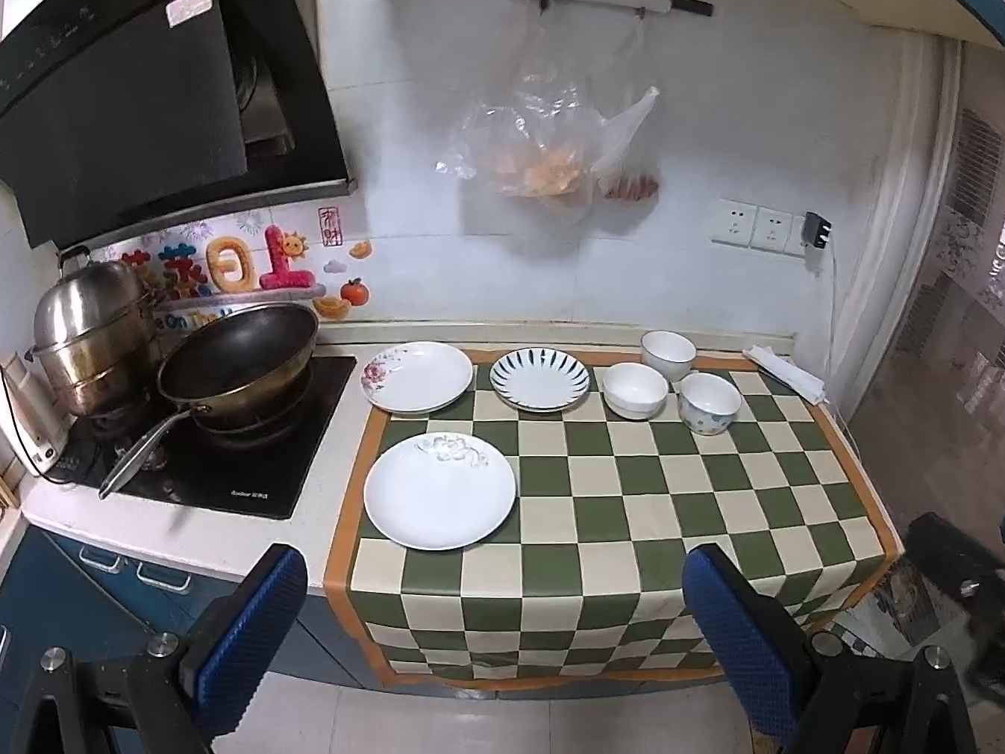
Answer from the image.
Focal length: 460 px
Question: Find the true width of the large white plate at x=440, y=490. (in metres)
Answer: 0.216 metres

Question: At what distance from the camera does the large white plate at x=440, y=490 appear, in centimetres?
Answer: 65.6 centimetres

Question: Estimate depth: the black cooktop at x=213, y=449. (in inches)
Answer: 27.9 inches

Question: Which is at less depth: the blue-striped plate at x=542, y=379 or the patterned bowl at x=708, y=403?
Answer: The patterned bowl

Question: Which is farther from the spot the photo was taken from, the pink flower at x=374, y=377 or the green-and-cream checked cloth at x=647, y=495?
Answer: The pink flower

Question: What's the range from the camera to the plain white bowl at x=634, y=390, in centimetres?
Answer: 76.7 centimetres

